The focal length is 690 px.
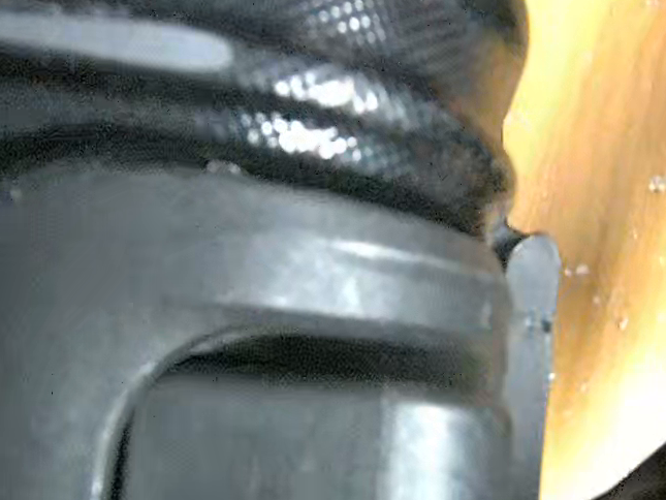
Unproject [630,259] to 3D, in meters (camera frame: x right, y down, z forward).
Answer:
(0.121, 0.005, 0.281)

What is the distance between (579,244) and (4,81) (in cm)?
25.5

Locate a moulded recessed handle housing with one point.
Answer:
[249, 430]

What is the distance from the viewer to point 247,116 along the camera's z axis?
0.212ft

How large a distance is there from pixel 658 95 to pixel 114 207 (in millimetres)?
282

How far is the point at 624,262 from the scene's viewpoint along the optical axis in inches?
11.06

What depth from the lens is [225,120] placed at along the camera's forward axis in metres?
0.064

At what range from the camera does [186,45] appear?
0.205 ft

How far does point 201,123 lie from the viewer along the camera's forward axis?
6.5 centimetres

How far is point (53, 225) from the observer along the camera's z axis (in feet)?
0.214

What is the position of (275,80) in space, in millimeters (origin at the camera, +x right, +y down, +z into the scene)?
(-5, -14, 64)

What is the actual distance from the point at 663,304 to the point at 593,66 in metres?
0.097

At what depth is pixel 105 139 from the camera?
65 mm

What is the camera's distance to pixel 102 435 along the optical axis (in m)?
0.066
